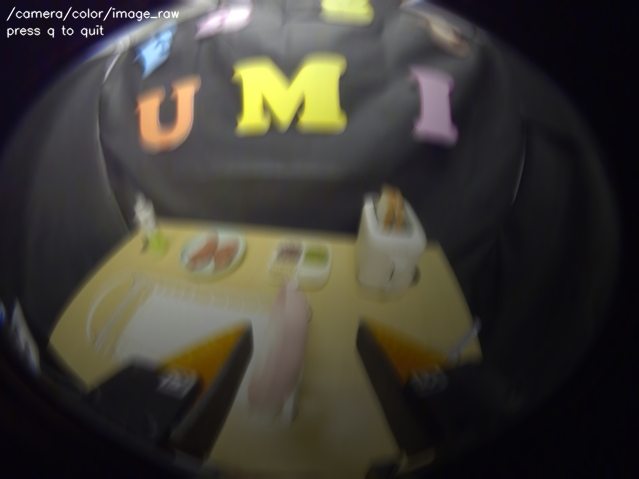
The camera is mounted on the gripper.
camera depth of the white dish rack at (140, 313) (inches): 13.4
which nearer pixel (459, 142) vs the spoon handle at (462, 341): spoon handle at (462, 341)
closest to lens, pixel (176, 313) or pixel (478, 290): pixel (176, 313)
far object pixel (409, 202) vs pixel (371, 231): pixel (409, 202)
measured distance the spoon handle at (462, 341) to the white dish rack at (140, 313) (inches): 25.5
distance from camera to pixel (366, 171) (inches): 25.3
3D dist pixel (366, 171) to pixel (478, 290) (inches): 31.2
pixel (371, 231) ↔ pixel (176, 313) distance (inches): 18.5
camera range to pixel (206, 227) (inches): 28.5
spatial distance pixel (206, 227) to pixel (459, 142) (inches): 38.3
